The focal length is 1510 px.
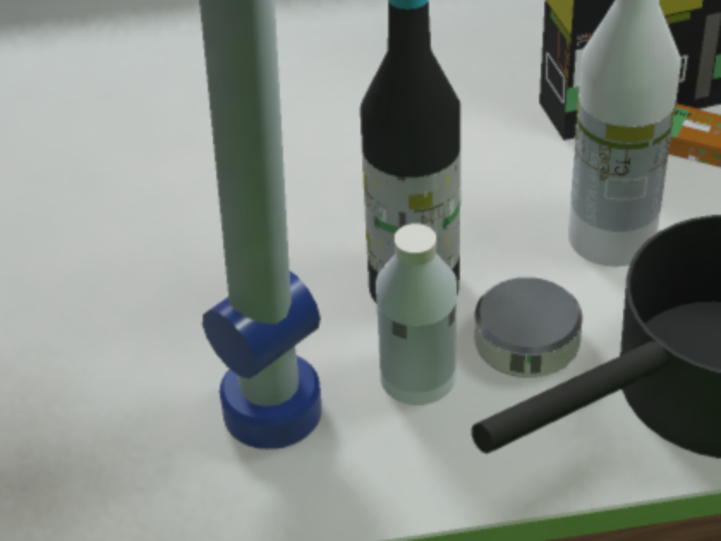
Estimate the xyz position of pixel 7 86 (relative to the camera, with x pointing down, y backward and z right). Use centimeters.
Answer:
(-17.7, -147.8, -34.1)

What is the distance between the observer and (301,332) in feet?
3.555

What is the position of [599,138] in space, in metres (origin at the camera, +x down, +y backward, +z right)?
(-0.104, -1.180, 0.188)

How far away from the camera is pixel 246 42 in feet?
2.907

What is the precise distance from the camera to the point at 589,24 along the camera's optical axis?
1.304m

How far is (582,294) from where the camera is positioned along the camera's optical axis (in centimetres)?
124.4

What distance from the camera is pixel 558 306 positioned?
118.7 cm

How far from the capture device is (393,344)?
1.126m

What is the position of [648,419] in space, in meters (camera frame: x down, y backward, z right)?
(0.113, -1.134, 0.217)

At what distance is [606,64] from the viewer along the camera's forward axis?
113.9cm

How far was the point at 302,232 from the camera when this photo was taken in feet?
4.303

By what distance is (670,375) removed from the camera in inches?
42.55
